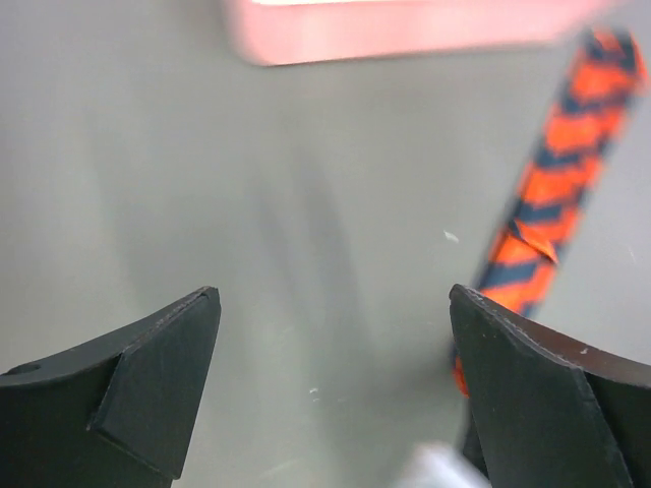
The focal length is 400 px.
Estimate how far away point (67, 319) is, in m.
0.243
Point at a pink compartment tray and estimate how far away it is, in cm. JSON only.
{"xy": [275, 35], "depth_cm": 25.4}
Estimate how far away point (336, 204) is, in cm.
29.6
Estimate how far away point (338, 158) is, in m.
0.300
